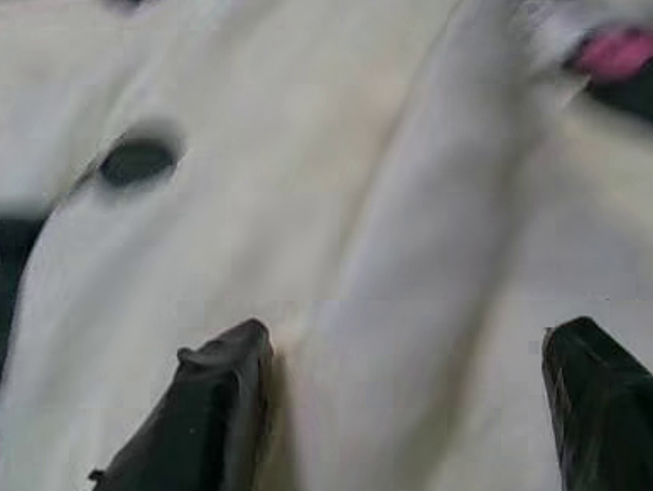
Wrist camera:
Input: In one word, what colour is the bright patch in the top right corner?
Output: Pink
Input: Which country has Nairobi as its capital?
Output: Kenya
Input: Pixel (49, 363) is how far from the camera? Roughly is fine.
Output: 14 centimeters
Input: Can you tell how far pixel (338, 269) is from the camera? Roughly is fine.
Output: 12 centimeters
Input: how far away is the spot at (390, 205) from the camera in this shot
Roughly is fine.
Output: 13 centimeters
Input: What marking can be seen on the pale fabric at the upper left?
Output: A dark oval spot
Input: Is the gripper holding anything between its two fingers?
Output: No, its fingers are open with nothing gripped between them.
